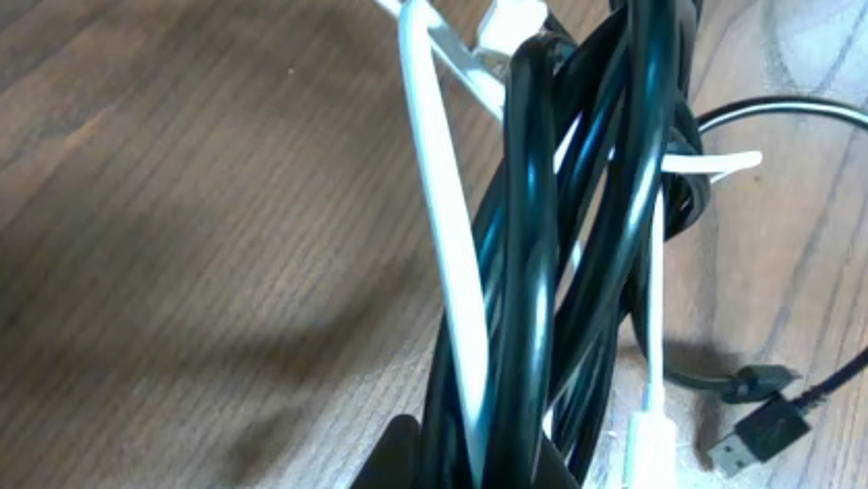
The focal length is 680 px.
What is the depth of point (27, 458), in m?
0.166
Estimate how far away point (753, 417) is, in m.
0.242
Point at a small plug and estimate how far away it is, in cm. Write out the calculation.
Location: (767, 432)
Edge pixels: (719, 467), (797, 409)
Span in the image = √((797 − 719)² + (467 − 409)²) = 97 px
Physical span ≈ 3.5 cm
Distance from the camera = focal length × physical span / span in the image = 680 × 3.5 / 97 = 24.5 cm
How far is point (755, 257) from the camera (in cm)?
27.1
